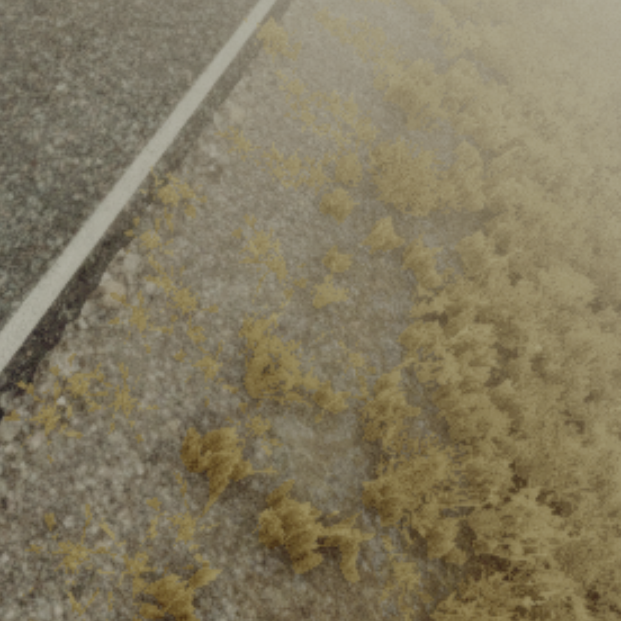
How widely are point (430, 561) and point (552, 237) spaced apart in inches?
182

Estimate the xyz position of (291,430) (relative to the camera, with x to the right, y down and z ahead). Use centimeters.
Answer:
(-19, 91, 588)

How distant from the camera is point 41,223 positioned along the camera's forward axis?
532 centimetres

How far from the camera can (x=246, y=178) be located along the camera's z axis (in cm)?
716

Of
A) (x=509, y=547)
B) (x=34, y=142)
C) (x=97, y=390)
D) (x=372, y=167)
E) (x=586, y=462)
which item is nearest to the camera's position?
(x=97, y=390)

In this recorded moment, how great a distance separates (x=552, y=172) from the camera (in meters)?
10.5

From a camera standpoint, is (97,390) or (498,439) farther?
(498,439)

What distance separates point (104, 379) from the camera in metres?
5.18

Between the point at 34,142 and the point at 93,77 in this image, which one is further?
the point at 93,77

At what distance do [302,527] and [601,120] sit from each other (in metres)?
10.2

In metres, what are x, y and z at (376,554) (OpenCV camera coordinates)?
(0.44, 1.76, 5.76)

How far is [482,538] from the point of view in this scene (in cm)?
633

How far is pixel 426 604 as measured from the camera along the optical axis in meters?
5.84

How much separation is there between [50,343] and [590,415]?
18.6 feet

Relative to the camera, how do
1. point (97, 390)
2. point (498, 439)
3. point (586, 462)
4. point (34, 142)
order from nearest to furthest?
point (97, 390) < point (34, 142) < point (498, 439) < point (586, 462)

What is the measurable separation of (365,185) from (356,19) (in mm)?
3591

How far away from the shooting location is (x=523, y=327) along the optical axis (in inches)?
316

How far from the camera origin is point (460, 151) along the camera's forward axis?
380 inches

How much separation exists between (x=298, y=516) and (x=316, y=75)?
5.73m

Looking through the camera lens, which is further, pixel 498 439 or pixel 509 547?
pixel 498 439

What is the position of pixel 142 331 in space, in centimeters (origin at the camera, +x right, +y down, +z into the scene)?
(-133, 15, 556)

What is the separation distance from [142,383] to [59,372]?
2.08 feet

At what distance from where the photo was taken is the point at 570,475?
7.41 meters
